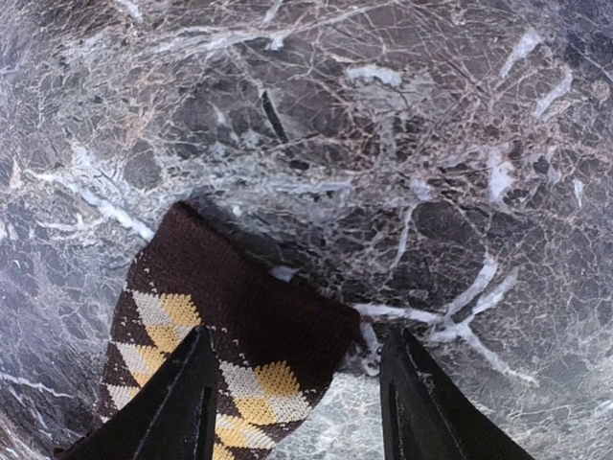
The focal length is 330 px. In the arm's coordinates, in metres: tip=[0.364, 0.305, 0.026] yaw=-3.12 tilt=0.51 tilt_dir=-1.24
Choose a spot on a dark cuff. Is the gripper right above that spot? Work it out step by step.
Dark cuff: at (258, 307)
Going straight down, the gripper lands at: (301, 390)
Offset right in the image ≈ -0.013 m
Offset up in the image ≈ 0.028 m
Image right, in the arm's axes = (cos(yaw), sin(yaw)) = (cos(-3.12), sin(-3.12)) = (-1.000, -0.022)
Image up, in the arm's axes = (-sin(yaw), cos(yaw)) = (0.022, -1.000)
Move = offset right × image right + offset up × image up = -0.013 × (-1.000, -0.022) + 0.028 × (0.022, -1.000) = (0.014, -0.028) m
New position = tip + move = (0.364, 0.305) + (0.014, -0.028) = (0.378, 0.277) m
Distance to move = √(0.014² + (-0.028)²) = 0.031 m
Lined up (within 0.02 m)? 0.031 ≥ 0.02, so no
